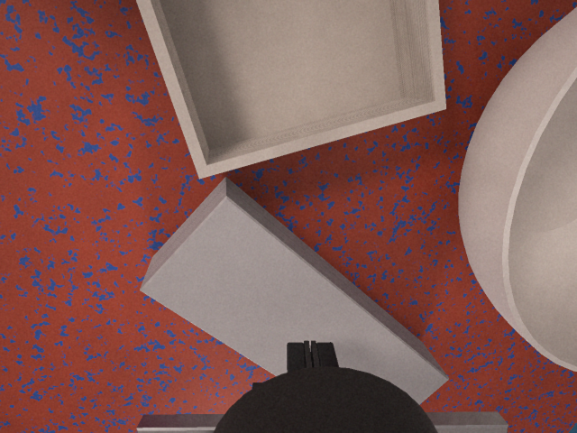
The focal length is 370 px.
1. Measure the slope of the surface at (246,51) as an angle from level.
approximately 0 deg
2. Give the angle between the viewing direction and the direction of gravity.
approximately 23 deg
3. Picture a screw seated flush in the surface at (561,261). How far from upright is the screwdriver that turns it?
approximately 45 deg
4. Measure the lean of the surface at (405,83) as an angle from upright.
approximately 0 deg
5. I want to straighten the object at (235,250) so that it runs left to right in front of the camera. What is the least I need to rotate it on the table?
approximately 44 deg
